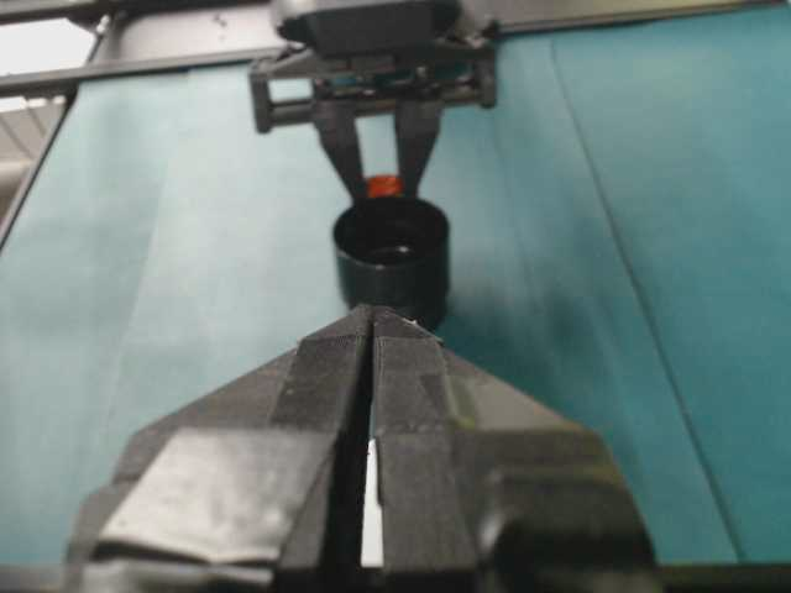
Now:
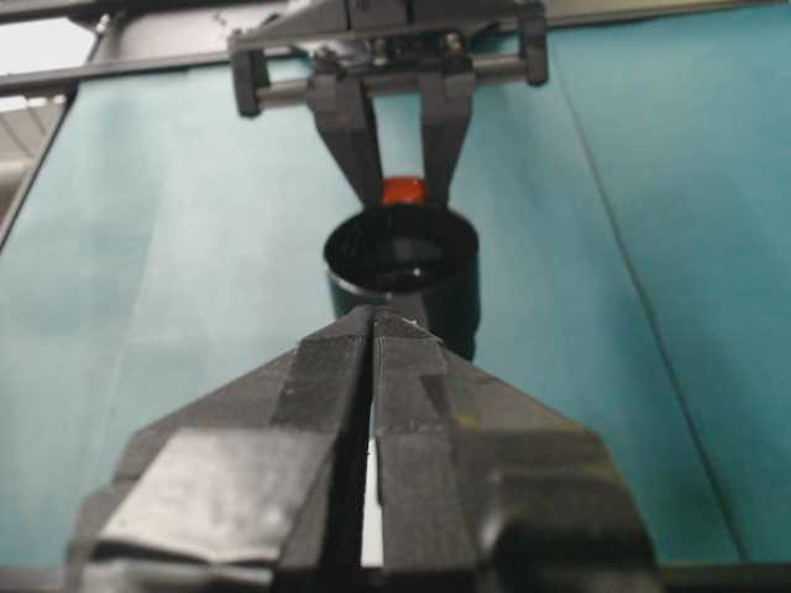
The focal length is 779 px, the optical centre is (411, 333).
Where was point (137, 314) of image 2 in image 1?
[137, 314]
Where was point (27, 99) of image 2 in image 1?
[27, 99]
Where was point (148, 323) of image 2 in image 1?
[148, 323]
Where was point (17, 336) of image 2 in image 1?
[17, 336]
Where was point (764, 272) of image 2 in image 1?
[762, 273]
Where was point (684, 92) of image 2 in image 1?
[683, 93]
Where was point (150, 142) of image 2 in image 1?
[149, 143]
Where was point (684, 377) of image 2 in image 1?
[682, 377]
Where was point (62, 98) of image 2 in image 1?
[62, 98]
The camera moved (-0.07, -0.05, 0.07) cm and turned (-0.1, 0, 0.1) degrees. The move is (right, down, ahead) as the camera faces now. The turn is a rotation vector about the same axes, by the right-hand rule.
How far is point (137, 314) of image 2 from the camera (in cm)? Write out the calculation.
In image 1: (137, 314)
Lens distortion: small
With the camera's turn undone = (137, 314) rotated by (0.1, 0, -0.1) degrees = (137, 313)
Disparity in y = 313 - 314 = -1 px, too small to triangulate
Depth by eye ≈ 53.0 cm
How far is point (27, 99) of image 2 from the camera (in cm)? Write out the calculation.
In image 1: (27, 99)
Lens distortion: small
With the camera's turn undone = (27, 99) rotated by (0.1, 0, -0.1) degrees = (26, 98)
Disparity in x = 26 - 27 = -1 px, too small to triangulate
Depth by eye ≈ 80.9 cm
